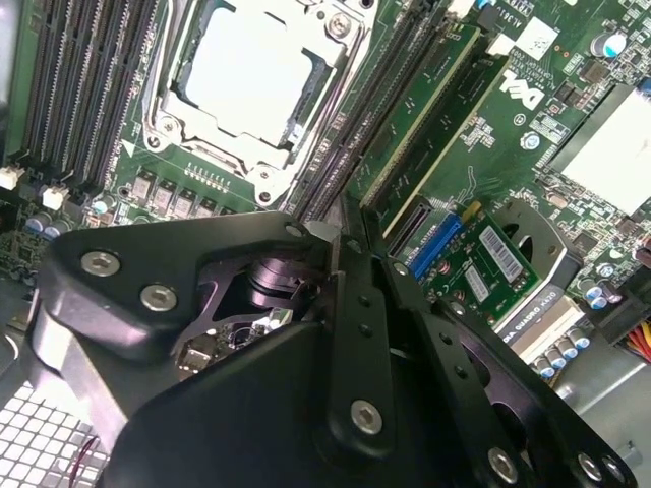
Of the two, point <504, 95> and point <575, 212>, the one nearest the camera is point <504, 95>.
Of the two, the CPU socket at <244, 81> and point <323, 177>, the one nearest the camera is the CPU socket at <244, 81>.
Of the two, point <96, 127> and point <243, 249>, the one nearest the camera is point <243, 249>.
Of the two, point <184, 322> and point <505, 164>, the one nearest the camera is point <184, 322>.
